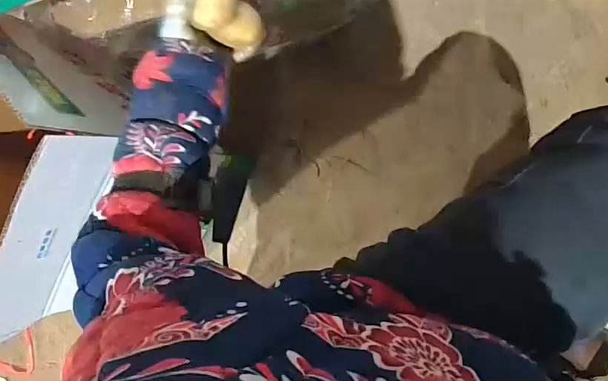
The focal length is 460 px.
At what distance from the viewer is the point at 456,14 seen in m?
0.72

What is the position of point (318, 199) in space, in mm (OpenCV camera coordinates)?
(25, 15, 781)

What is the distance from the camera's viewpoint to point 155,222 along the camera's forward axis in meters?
0.35

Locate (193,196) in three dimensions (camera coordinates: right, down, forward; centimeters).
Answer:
(-9.7, 0.4, 39.4)

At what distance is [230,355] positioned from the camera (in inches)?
6.96

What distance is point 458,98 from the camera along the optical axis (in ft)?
2.35

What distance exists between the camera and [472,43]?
715 mm

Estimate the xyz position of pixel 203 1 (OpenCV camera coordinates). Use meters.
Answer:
(-0.091, -0.175, 0.388)

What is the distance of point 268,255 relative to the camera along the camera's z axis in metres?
0.82

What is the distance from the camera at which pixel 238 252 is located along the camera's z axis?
0.84 m

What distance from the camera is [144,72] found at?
1.306ft

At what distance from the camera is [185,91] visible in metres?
0.39
